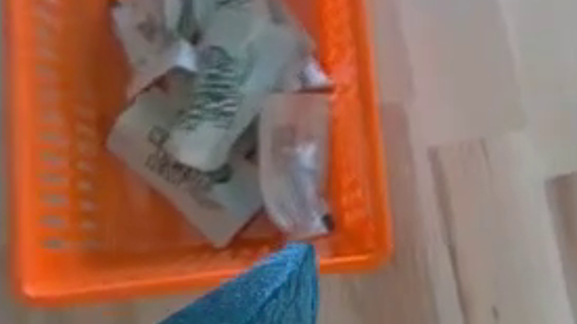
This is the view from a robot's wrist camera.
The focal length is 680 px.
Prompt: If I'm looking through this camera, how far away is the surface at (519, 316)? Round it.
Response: The depth is 27 cm.

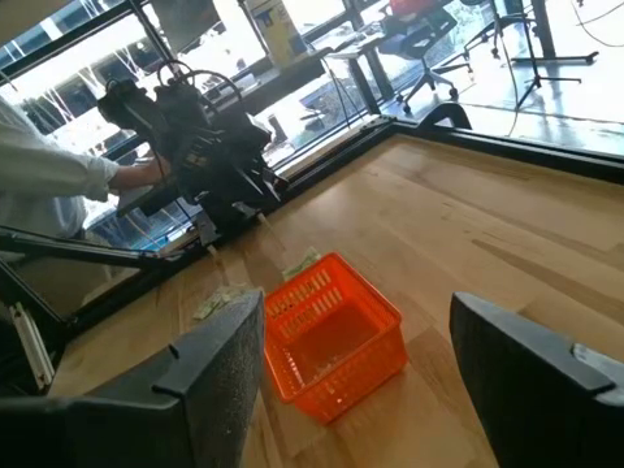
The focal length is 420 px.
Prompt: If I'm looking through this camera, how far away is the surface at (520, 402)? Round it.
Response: The depth is 7 cm.

